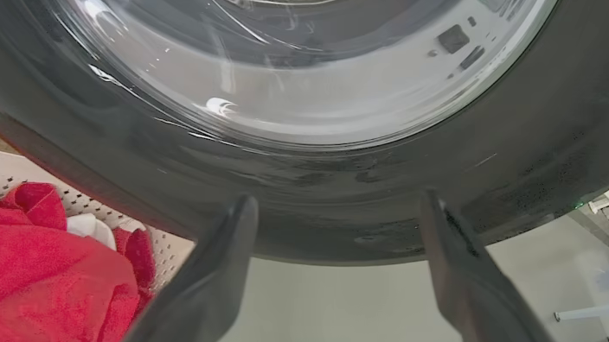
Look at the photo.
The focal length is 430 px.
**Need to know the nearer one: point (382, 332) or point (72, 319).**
Point (72, 319)

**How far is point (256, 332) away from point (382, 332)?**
28.5 cm

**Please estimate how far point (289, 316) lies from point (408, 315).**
31.8 cm

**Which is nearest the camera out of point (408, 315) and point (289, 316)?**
Point (289, 316)

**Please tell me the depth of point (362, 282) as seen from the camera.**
80.6 cm

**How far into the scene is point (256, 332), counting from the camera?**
61.1 cm

